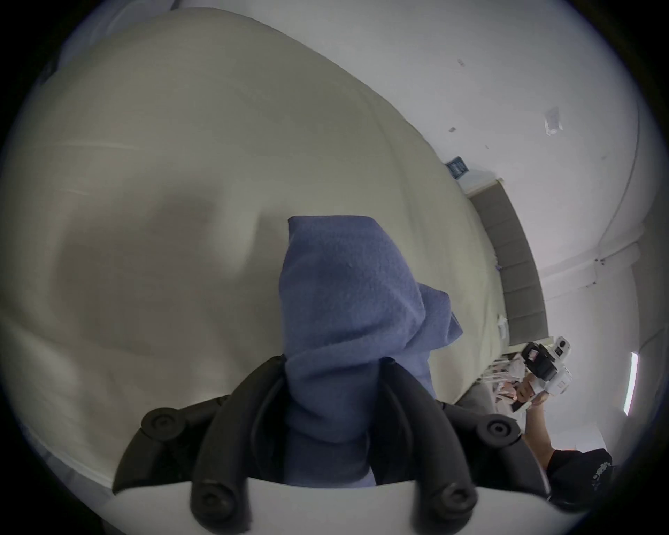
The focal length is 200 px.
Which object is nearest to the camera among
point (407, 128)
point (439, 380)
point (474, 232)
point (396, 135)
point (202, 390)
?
point (202, 390)

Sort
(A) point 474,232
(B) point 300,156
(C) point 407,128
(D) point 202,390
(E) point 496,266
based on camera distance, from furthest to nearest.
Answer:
(E) point 496,266
(A) point 474,232
(C) point 407,128
(B) point 300,156
(D) point 202,390

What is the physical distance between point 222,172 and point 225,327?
0.127 metres

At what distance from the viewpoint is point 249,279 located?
136 millimetres

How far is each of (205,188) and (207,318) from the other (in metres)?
0.100

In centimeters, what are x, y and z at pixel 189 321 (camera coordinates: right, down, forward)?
(-9.3, 3.4, 10.0)

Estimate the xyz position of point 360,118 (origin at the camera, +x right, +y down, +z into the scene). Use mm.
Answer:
(59, -342, 364)

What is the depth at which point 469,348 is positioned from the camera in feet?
1.317

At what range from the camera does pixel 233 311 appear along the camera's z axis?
123 millimetres

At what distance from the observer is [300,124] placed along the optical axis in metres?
0.223

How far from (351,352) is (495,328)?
1.000 metres

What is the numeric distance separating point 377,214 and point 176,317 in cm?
25.9

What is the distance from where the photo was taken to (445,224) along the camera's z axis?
490 mm

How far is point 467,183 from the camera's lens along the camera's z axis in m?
1.232

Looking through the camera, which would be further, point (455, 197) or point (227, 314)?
point (455, 197)

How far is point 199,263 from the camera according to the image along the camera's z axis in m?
0.116

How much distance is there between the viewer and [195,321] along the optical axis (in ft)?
0.340

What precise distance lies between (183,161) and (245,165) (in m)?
0.059

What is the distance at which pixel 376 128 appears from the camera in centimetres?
40.3

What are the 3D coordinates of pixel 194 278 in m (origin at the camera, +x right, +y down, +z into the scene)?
(-0.095, 0.007, 0.111)

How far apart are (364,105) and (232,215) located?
53.7 cm

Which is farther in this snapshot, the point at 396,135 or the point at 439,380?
the point at 396,135
